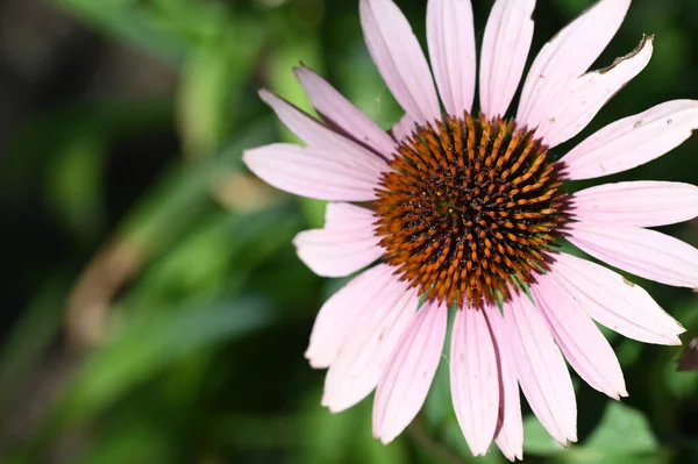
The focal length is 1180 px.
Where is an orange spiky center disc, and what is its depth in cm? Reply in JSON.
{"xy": [469, 209], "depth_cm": 20.0}
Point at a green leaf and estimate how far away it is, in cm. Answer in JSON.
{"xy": [155, 351], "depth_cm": 27.5}
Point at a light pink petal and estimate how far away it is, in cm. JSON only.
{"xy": [541, 370], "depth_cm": 19.0}
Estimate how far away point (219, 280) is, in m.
0.29
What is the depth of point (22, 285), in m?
0.36
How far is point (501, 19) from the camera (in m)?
0.19
